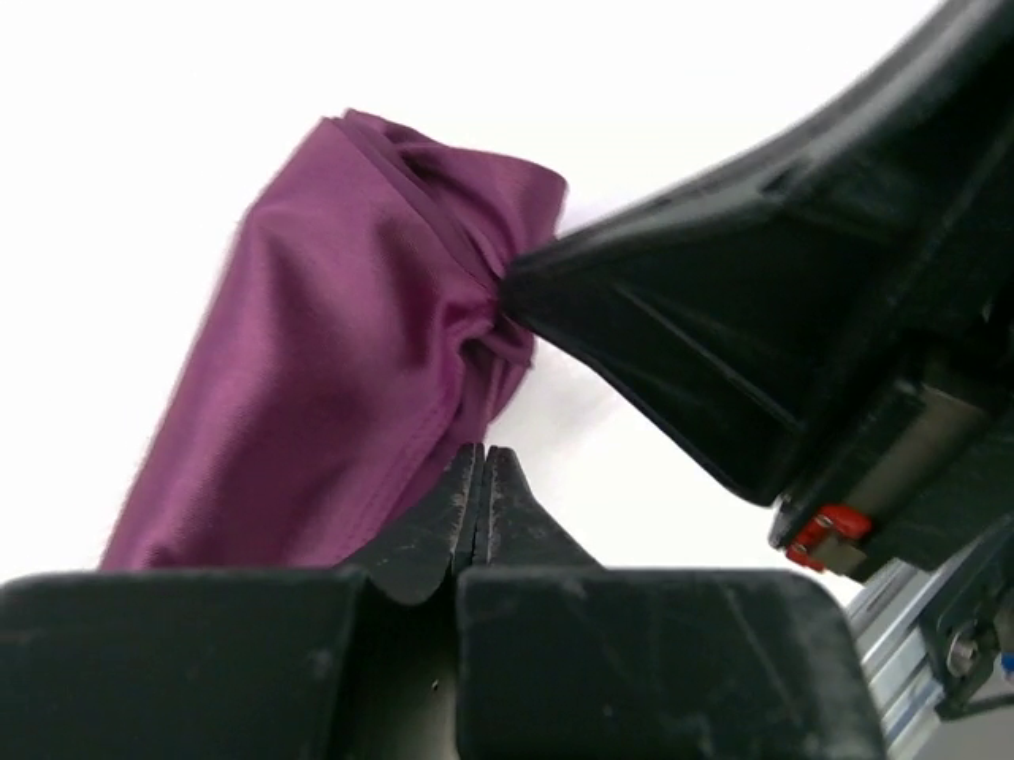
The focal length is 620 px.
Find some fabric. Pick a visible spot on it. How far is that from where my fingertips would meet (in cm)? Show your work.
Where the fingertips would meet: at (487, 456), depth ≈ 14.9 cm
Fabric: at (357, 355), depth ≈ 16.6 cm
Ahead = object depth - fingertip depth = 16.6 - 14.9 = 1.7 cm
Right of the fingertips ≈ -3.6 cm
Down from the fingertips ≈ -2.5 cm
Straight-line distance = √(ahead² + right² + down²) = √(1.7² + (-3.6)² + (-2.5)²) = 4.7 cm
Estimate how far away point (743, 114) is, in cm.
24.6
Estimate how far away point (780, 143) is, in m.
0.112
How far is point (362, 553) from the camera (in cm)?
8.3
